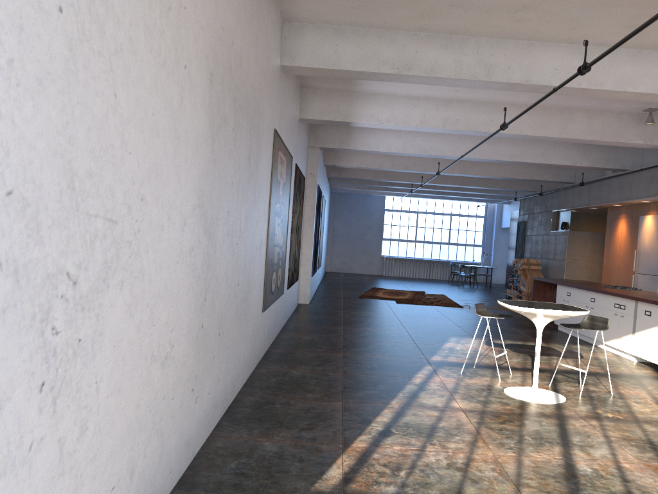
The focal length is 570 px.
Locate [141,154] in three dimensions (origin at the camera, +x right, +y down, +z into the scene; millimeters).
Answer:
(-888, -439, 2389)

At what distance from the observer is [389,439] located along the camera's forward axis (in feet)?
14.1

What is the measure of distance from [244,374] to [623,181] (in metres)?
9.99

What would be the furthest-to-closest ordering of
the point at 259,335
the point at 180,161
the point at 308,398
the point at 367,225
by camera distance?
the point at 367,225 → the point at 259,335 → the point at 308,398 → the point at 180,161

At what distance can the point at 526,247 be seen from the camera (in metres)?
18.4

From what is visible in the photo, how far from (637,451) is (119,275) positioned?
4.09 meters

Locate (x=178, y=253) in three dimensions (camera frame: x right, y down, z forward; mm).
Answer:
(-931, -30, 3028)

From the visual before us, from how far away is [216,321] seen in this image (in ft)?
13.5

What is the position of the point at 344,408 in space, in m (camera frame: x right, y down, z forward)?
(-0.07, 1.31, 5.01)

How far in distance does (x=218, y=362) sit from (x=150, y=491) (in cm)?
151

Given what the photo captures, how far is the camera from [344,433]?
437cm

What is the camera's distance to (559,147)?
494 inches

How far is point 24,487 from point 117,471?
75 cm

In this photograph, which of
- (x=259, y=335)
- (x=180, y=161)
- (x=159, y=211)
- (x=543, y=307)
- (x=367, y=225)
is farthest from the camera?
(x=367, y=225)

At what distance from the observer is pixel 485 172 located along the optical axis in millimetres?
15429

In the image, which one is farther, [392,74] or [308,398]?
[392,74]

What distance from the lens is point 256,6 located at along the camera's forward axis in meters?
4.84

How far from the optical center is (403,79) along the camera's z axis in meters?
6.89

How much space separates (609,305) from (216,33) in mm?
7750

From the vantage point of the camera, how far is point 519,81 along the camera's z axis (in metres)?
6.71

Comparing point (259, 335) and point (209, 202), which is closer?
point (209, 202)

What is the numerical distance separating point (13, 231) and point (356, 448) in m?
3.09

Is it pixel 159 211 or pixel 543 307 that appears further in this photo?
pixel 543 307
